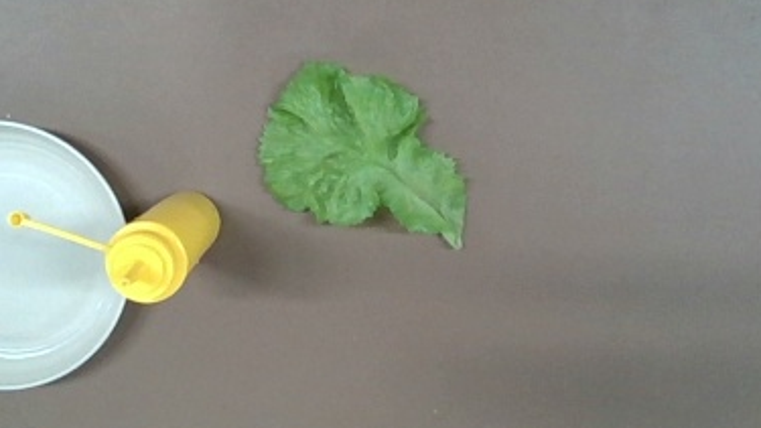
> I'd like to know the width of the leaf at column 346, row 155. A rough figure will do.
141 mm
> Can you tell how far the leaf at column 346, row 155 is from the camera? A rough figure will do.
564 mm
